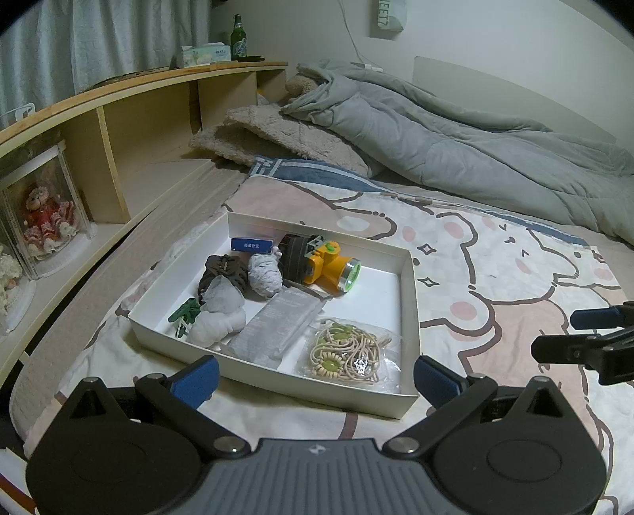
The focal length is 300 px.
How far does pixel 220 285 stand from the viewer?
1.079 feet

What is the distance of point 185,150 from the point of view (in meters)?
0.860

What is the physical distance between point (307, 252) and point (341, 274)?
0.188 ft

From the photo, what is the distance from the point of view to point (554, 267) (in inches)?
19.78

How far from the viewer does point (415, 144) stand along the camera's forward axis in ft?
2.355

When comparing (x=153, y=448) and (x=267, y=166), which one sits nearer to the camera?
(x=153, y=448)

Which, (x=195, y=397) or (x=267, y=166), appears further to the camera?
(x=267, y=166)

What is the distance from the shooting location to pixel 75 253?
0.423 meters

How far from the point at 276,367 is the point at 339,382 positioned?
2.61 inches

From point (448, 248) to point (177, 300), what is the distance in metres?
0.483

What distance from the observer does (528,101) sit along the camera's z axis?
0.849 meters

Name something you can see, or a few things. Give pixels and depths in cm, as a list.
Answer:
- white tray (410, 301): 38.1 cm

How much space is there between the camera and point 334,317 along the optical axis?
35.2 centimetres

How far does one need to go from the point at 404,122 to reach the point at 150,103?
2.613 feet

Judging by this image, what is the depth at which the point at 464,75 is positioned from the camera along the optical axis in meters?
0.895

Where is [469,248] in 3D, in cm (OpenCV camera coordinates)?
(30.4, -8.2, 53.0)

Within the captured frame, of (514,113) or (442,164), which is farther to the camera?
(514,113)

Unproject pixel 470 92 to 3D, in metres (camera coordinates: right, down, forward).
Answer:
(0.656, -0.841, 0.930)
